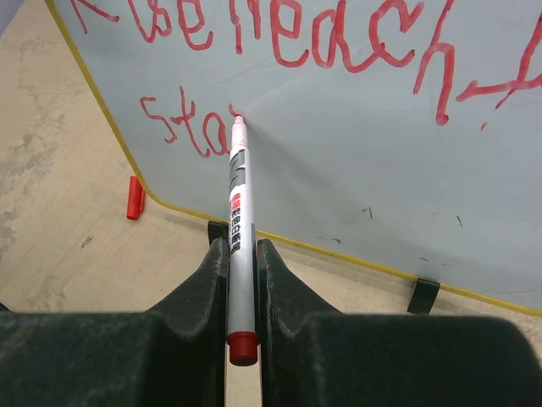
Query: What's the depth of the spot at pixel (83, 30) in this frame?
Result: I'd estimate 203 mm.
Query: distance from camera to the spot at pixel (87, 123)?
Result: About 402 mm.
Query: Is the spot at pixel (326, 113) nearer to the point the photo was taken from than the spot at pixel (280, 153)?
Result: yes
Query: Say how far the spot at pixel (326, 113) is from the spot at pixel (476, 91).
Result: They're about 61 mm apart.
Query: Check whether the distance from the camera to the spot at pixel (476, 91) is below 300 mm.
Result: yes
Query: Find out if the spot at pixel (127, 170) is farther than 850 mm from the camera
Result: no
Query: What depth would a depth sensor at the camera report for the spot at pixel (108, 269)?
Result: Close to 328 mm.
